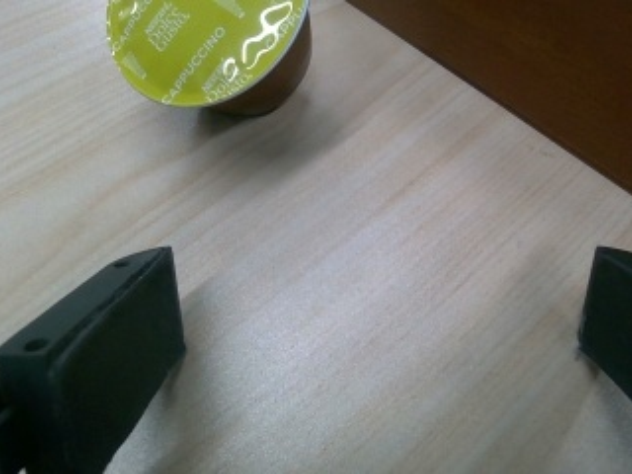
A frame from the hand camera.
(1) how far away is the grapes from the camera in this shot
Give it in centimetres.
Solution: not in frame
(2) camera to point (324, 346) distance pls
Give it in centimetres.
Solution: 10.1
(3) Does the photo show a green cappuccino capsule? (yes/no)
Solution: yes
